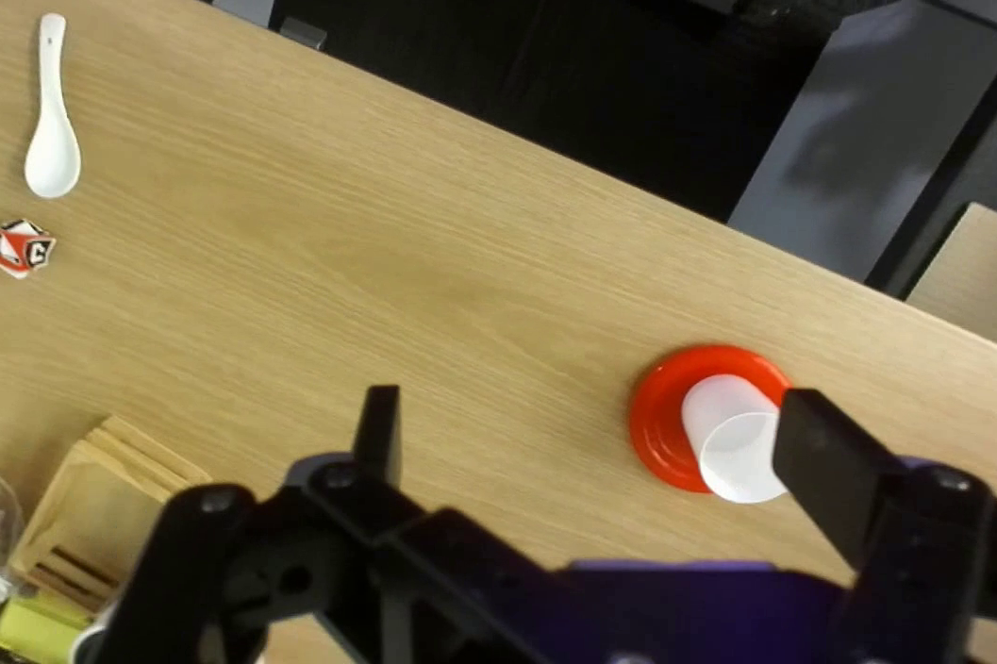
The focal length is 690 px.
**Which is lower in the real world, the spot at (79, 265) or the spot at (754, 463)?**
spot at (79, 265)

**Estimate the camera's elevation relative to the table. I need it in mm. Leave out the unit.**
554

